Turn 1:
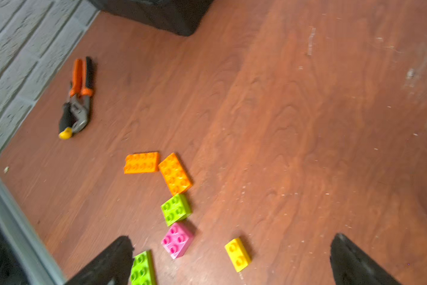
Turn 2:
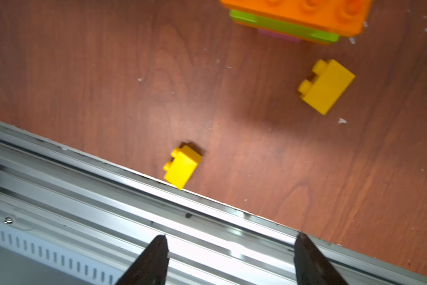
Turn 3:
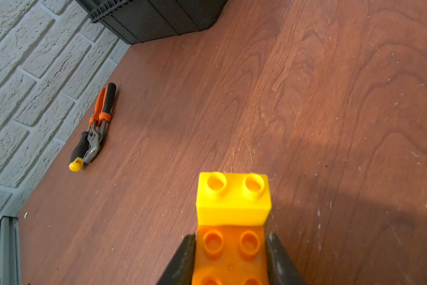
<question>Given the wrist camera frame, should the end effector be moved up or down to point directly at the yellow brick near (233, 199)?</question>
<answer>up</answer>
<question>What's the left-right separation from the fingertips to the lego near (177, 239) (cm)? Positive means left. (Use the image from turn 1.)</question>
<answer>7.9</answer>
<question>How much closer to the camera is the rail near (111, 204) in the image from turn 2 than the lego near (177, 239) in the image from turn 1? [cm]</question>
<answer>7.1</answer>
